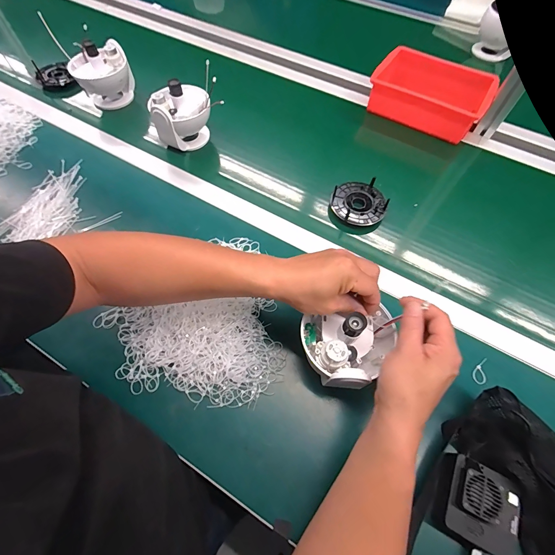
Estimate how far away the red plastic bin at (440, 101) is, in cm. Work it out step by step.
Edge pixels: (374, 71), (485, 113)
Real size ≈ 27.0 cm
Size in pixels = sqrt((485 - 374)^2 + (113 - 71)^2) = 119 px
Focal length ≈ 300 px
Depth = focal length * real size / size in pixels = 300 * 27.0 / 119 = 68.1 cm
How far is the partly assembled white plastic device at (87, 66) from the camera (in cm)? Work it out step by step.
Edge pixels: (37, 11), (131, 101)
Real size ≈ 29.8 cm
Size in pixels = sqrt((131 - 37)^2 + (101 - 11)^2) = 130 px
Depth = focal length * real size / size in pixels = 300 * 29.8 / 130 = 68.8 cm
